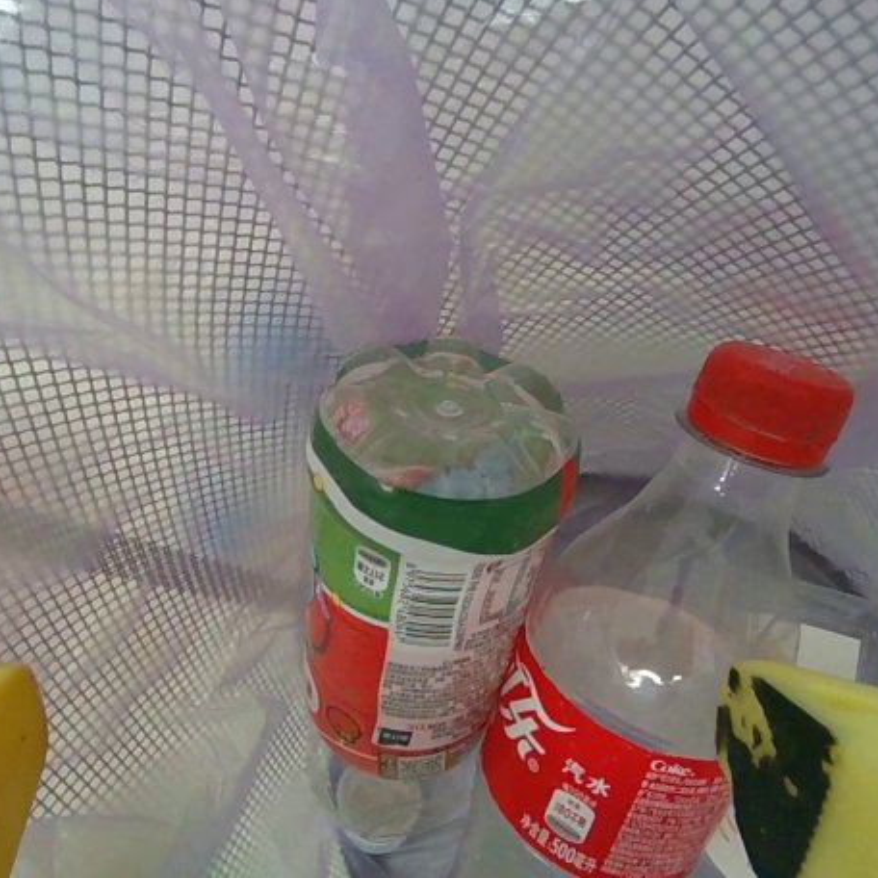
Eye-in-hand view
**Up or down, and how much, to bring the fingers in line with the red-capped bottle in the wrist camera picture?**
About 7.9 centimetres down.

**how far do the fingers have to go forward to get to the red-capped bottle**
About 5.1 centimetres along the axis.

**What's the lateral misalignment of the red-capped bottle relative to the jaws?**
Roughly 5.2 centimetres right.

